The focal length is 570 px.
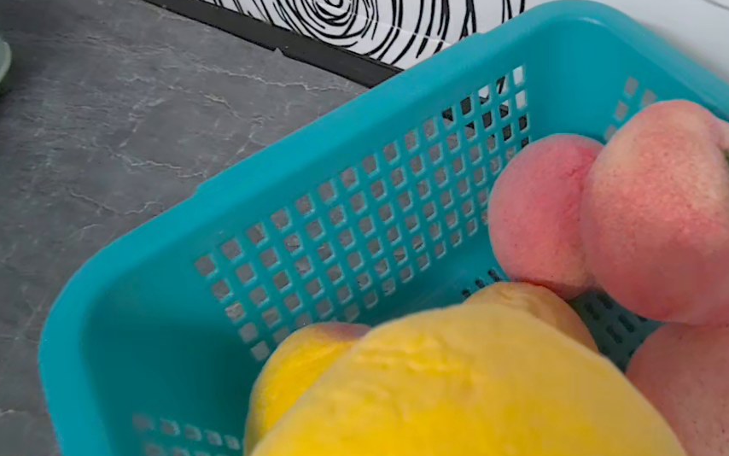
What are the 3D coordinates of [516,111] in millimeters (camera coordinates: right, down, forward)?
(77, -55, 275)

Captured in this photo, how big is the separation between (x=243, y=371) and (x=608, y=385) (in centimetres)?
20.5

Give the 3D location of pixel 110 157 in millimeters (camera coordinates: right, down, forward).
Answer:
(-156, -44, 398)

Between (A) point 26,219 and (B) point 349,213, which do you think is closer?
(B) point 349,213

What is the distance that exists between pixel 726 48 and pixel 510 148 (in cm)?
14.4

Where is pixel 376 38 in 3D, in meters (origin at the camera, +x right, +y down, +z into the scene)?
(0.011, -0.135, 0.429)

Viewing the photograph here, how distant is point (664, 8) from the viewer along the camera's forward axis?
0.297 metres

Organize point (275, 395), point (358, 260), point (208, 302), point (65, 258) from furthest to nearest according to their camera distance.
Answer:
point (65, 258) → point (358, 260) → point (208, 302) → point (275, 395)

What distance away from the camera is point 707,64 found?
0.994 feet

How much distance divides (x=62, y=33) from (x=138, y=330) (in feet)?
1.112

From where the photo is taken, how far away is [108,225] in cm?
36.9

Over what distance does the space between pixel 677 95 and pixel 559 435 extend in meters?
0.209

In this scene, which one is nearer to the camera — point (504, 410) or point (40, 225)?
point (504, 410)

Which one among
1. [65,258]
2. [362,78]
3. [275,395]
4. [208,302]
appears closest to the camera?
[275,395]

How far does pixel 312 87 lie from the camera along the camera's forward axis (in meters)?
0.407

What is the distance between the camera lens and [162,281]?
0.742 ft

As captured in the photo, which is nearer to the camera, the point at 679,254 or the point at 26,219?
the point at 679,254

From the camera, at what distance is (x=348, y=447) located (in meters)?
0.075

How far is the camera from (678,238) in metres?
0.173

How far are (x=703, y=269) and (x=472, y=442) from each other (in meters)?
0.142

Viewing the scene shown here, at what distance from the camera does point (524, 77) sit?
26.5 centimetres

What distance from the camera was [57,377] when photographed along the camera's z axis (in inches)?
7.88
